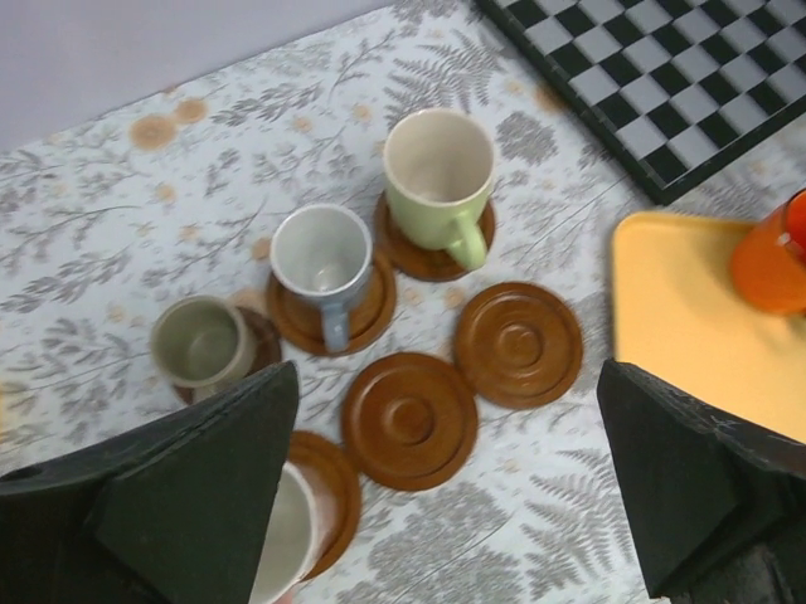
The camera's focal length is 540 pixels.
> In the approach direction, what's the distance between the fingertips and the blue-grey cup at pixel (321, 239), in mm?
Roughly 221mm.
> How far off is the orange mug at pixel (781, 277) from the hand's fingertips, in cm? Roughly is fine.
Something like 40cm.
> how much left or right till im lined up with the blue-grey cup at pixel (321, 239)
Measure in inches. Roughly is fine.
4in to the left, more or less.
